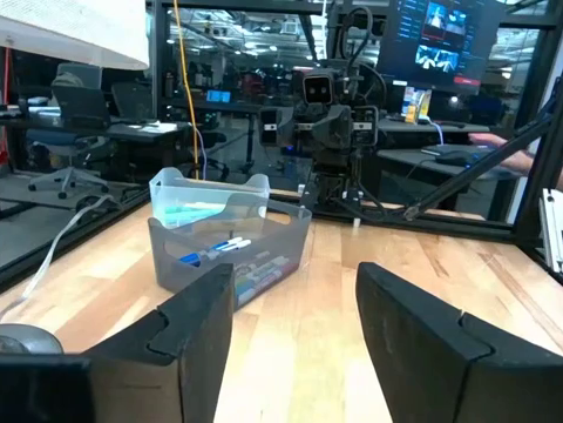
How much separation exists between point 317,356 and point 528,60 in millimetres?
3795

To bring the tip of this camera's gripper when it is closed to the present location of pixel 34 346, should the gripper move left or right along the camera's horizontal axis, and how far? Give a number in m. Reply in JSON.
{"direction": "left", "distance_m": 0.219}

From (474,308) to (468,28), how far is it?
1251 millimetres

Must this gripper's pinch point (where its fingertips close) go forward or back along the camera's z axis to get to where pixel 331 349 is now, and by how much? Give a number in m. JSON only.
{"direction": "forward", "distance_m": 0.271}

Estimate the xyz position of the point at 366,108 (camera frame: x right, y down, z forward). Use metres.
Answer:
(0.122, -0.149, 0.560)

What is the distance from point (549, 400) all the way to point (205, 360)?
57 millimetres

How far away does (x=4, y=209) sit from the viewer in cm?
275.3

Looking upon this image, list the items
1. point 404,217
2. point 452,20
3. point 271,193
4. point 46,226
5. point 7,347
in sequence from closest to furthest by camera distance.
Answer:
point 7,347 → point 404,217 → point 271,193 → point 452,20 → point 46,226

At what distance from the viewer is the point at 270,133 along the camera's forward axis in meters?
0.60

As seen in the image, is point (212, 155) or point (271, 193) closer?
point (271, 193)

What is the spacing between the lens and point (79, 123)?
213.0cm

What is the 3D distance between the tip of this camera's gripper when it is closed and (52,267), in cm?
47.2

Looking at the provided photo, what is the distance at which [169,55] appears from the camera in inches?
137.47

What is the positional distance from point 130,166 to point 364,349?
3.10 m

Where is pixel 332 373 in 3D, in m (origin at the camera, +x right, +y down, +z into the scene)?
(0.046, 0.148, 0.349)

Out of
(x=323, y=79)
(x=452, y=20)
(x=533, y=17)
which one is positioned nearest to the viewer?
(x=323, y=79)

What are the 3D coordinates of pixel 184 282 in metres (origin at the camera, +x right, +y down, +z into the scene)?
(-0.111, 0.081, 0.426)

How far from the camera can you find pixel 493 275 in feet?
1.95

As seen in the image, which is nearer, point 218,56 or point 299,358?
point 299,358

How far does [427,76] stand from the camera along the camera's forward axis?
1.37 m

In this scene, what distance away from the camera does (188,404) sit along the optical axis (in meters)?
0.07

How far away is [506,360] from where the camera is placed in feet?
0.20

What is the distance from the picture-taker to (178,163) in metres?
2.46

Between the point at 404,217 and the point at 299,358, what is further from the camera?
the point at 404,217

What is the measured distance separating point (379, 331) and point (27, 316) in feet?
1.34

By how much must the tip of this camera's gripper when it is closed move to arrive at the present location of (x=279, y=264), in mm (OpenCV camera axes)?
(-7, 48, 380)

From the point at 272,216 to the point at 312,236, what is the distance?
0.08 m
